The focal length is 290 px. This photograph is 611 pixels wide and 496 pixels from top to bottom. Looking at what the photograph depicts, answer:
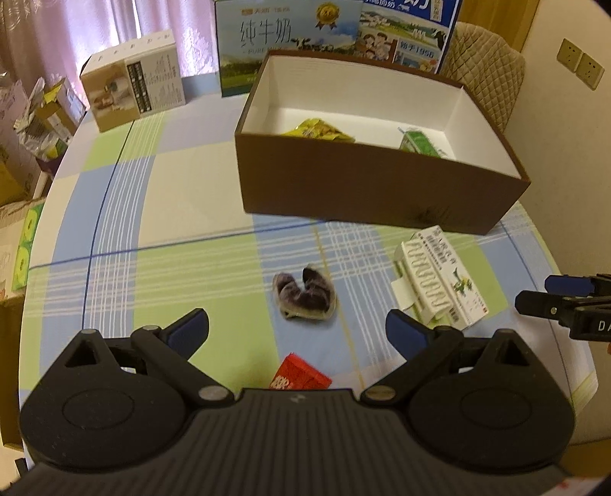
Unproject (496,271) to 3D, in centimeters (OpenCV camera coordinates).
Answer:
(27.2, 3.9, 32.0)

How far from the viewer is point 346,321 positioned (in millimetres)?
280

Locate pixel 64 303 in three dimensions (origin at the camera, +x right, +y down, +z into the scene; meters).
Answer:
(-0.288, 0.074, 0.258)

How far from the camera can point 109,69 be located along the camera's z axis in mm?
334

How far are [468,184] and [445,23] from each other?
1.373 ft

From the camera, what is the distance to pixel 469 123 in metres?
0.385

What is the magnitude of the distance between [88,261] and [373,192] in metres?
0.357

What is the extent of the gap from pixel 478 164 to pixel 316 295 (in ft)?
1.107

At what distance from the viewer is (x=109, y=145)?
0.406 meters

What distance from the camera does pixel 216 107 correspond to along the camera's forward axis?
471mm

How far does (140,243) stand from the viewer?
313 mm

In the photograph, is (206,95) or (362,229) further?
(206,95)

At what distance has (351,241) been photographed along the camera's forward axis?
1.095 ft

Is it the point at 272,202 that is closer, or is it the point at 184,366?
the point at 184,366

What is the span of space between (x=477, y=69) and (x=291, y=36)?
1.828 feet

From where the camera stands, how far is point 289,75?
0.412 meters

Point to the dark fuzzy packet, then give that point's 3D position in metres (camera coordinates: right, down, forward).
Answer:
(306, 296), at (0.007, 0.046, 0.243)

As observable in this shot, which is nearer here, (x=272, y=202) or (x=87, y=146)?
(x=272, y=202)

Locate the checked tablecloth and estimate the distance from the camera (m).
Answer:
[183,198], 0.353 m
